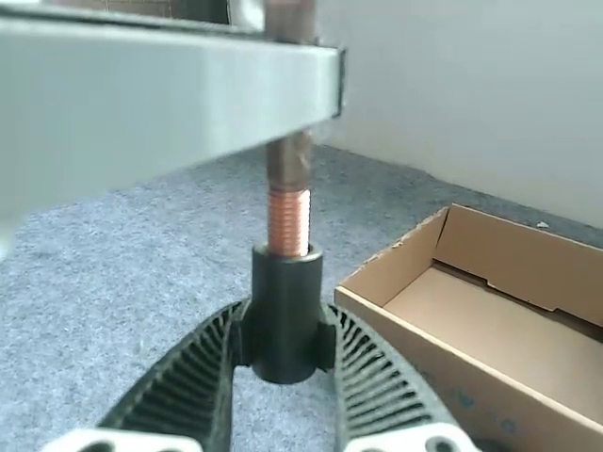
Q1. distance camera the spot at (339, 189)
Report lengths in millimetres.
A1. 504mm

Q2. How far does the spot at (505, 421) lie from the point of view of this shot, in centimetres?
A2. 20.6cm

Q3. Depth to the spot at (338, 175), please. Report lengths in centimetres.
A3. 54.1cm

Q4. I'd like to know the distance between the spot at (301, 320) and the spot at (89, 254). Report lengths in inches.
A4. 13.8in

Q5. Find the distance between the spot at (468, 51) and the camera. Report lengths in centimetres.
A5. 45.2cm

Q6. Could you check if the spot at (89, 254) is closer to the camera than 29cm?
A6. no

